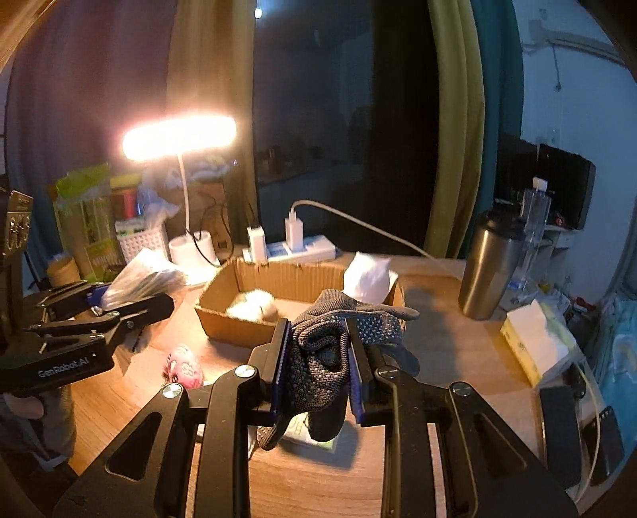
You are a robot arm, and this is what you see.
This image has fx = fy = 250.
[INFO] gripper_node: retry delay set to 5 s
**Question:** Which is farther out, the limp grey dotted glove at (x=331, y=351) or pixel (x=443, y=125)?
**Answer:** pixel (x=443, y=125)

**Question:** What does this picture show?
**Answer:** A black gripper holds a bunched-up grey fabric item over a wooden desk with an open cardboard box, a lit lamp and other items, in front of a dark window with curtains.

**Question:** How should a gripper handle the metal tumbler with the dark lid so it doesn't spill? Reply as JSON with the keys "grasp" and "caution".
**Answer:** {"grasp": "close around the middle of the body", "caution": "keep it upright and move slowly in case it holds liquid"}

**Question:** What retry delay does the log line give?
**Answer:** 5 s

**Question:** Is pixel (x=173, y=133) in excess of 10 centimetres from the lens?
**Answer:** yes

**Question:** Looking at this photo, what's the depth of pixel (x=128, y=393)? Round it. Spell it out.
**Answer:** twenty-two centimetres

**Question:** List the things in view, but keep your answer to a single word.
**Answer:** Clutter

